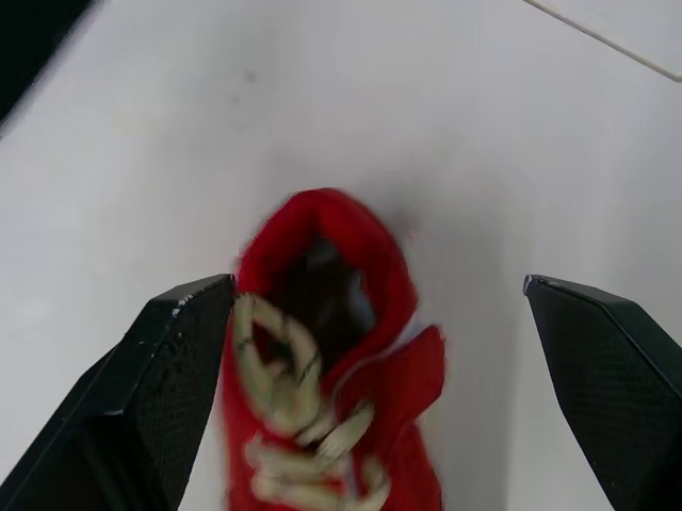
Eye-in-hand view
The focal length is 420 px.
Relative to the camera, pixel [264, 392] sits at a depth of 9.8 cm.
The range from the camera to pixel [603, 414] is 7.2 cm.
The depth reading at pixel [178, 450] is 6.9 cm.
